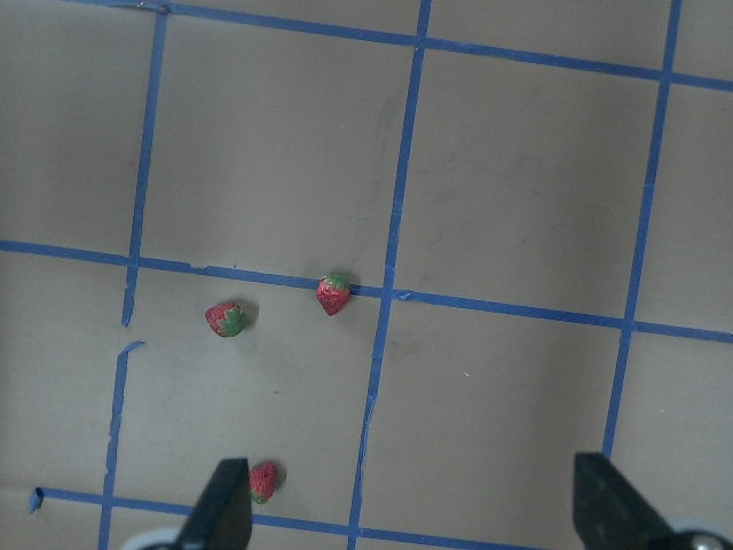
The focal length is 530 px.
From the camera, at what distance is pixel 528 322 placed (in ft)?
1.687

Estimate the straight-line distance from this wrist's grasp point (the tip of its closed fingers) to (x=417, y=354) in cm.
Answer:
35.8

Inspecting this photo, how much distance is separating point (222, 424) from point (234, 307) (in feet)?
0.399

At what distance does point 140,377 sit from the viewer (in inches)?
20.27

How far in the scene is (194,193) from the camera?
501 mm

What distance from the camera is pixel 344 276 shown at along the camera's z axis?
0.506 meters

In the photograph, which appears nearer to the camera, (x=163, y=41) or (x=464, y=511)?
(x=163, y=41)

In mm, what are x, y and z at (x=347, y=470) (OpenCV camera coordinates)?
(-20, 191, 525)

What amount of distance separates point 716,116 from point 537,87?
0.171 metres

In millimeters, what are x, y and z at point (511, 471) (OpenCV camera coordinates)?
(142, 193, 527)

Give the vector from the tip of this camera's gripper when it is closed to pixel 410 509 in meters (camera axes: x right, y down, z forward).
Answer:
(0.030, 0.174, 0.369)

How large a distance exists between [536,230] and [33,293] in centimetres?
48.4

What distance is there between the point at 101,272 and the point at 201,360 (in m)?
0.126

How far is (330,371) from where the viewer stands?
51.7 cm

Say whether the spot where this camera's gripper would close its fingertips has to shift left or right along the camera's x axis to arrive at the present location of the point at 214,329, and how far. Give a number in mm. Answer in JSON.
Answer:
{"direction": "left", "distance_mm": 153}

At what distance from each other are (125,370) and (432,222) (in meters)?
0.328

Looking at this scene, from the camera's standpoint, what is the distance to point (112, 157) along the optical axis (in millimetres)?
497

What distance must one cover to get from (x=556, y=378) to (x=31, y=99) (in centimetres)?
56.3

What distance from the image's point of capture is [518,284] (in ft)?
1.677

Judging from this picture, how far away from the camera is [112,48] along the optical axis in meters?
0.489

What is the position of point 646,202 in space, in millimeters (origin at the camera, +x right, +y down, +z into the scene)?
(264, -71, 505)

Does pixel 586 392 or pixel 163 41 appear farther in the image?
pixel 586 392

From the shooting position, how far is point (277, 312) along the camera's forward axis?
512mm

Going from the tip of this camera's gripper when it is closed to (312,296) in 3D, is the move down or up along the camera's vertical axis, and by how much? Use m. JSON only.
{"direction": "up", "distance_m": 0.039}

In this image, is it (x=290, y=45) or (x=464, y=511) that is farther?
(x=464, y=511)
